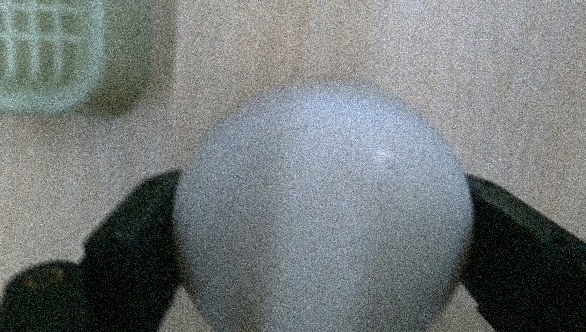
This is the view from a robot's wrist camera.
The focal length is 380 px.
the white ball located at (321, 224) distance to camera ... 7.3 cm
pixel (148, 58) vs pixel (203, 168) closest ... pixel (203, 168)
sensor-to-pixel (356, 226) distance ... 7.3 cm
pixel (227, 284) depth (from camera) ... 7.7 cm
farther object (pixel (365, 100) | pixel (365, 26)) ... pixel (365, 26)
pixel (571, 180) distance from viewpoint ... 15.5 cm
